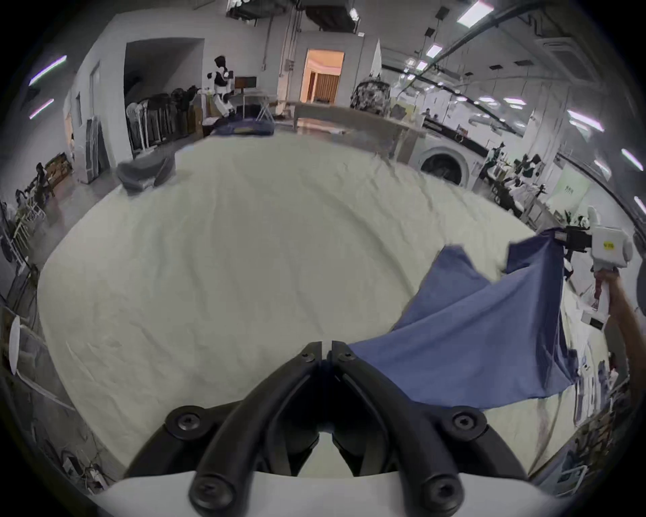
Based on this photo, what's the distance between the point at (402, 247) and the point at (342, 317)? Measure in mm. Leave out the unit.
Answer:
193
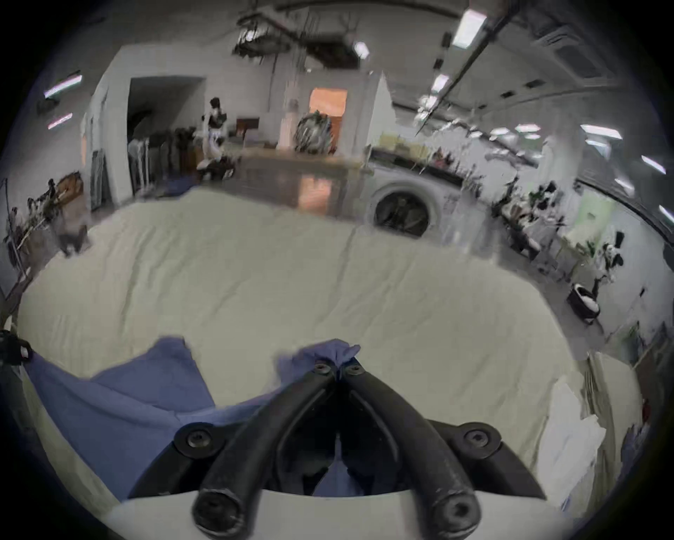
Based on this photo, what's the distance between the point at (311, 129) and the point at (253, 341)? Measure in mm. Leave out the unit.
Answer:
1174
